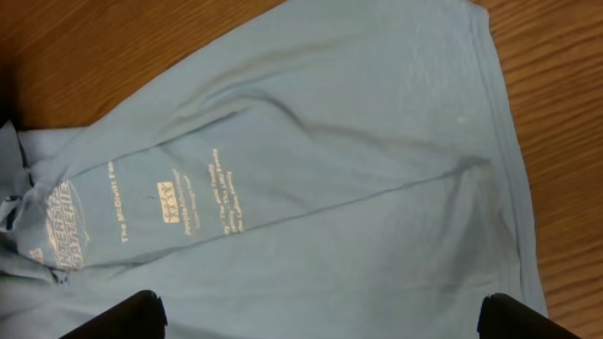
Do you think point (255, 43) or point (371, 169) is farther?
point (255, 43)

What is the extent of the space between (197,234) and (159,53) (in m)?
0.179

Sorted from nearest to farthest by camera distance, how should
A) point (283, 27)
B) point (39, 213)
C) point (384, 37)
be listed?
point (384, 37) < point (283, 27) < point (39, 213)

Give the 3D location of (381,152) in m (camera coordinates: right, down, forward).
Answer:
(0.067, -0.015, 0.333)

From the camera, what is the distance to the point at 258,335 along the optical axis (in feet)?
1.236

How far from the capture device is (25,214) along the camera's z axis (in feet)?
1.484

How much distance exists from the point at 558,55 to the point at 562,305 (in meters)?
0.193

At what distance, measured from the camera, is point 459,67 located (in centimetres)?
31.0

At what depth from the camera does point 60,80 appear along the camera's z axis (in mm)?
427

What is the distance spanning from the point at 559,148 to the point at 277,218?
0.783 feet

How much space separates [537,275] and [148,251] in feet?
1.167

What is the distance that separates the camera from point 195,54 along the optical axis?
0.379 m

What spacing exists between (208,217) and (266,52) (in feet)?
0.537

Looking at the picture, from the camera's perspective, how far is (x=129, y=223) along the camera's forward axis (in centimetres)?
41.2

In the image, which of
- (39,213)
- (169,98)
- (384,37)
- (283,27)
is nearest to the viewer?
(384,37)

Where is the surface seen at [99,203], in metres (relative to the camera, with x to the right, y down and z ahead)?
(-0.209, 0.035, 0.421)

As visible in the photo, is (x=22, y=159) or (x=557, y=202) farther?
(x=22, y=159)

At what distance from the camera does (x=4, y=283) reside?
0.467 m

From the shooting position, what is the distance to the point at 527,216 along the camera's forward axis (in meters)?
0.302

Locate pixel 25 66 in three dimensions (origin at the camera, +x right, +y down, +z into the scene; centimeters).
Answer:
(-29.8, -11.1, 44.0)

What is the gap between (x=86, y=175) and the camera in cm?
42.5

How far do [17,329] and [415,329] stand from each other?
444 mm

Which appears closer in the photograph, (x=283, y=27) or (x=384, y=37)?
(x=384, y=37)
